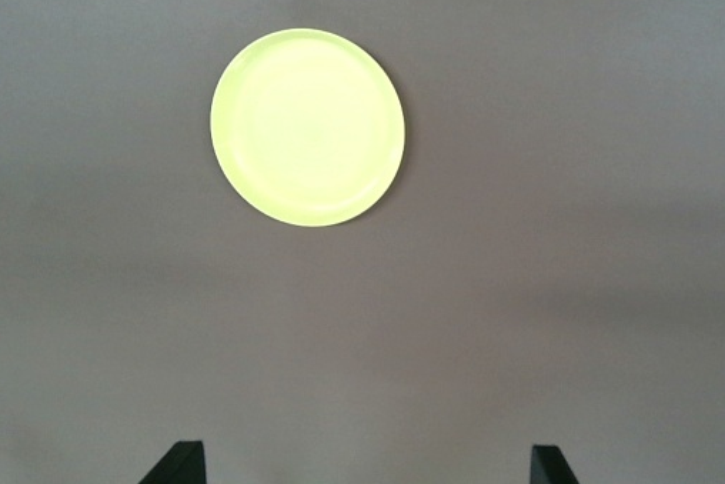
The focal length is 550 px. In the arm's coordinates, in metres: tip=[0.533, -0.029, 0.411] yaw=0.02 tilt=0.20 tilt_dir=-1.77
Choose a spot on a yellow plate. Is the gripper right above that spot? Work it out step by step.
Yellow plate: pixel (307, 116)
Going straight down, the gripper lands at: (413, 190)
Gap right in the image: about -0.103 m
Gap up in the image: about 0.074 m
Image right, in the arm's axes = (cos(yaw), sin(yaw)) = (cos(0.02), sin(0.02)) = (1.000, 0.020)
Image up, in the arm's axes = (-sin(yaw), cos(yaw)) = (-0.020, 1.000)
Move = gap right * image right + gap up * image up = -0.103 * (1.000, 0.020) + 0.074 * (-0.020, 1.000) = (-0.104, 0.072) m
Goal = tip + move = (0.533, -0.029) + (-0.104, 0.072) = (0.429, 0.043) m
Length of the move = sqrt((-0.104)^2 + 0.072^2) = 0.126 m
Lined up (within 0.02 m)? 0.126 >= 0.02, so no
